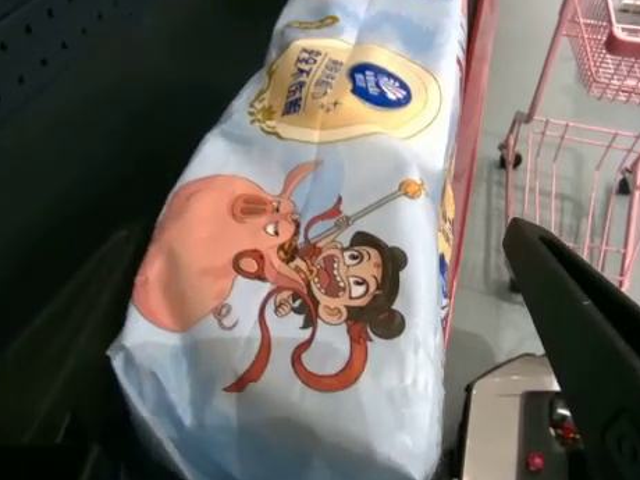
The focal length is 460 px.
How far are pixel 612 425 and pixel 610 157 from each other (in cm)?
194.0

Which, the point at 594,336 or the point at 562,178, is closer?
the point at 594,336

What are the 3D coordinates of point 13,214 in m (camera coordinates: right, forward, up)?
(-0.182, 0.263, 0.015)

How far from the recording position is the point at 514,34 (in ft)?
7.582

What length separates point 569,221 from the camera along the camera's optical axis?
151.7 centimetres

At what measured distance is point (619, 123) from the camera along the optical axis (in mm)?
1848

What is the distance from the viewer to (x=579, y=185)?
1623 mm

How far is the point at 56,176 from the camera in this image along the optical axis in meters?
0.283

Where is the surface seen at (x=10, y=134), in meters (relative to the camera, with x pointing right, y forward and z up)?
(-0.211, 0.303, 0.072)

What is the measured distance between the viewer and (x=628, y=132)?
180.0 cm

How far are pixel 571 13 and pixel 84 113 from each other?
1139mm

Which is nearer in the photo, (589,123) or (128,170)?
(128,170)

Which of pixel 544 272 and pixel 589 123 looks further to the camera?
pixel 589 123

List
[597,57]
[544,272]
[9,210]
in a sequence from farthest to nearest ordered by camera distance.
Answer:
1. [597,57]
2. [9,210]
3. [544,272]

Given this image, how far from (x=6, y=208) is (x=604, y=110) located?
2145mm

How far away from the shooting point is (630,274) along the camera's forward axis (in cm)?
140.6

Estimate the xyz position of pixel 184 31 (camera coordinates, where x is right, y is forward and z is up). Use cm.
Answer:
(-11.7, 39.2, 17.9)

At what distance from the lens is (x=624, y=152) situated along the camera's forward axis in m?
1.741

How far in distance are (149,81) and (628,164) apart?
72.01 inches

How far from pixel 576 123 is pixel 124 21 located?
6.129 ft

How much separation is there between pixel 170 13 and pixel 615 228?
1517mm

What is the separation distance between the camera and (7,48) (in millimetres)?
309

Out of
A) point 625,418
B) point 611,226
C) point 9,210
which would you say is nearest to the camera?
point 625,418
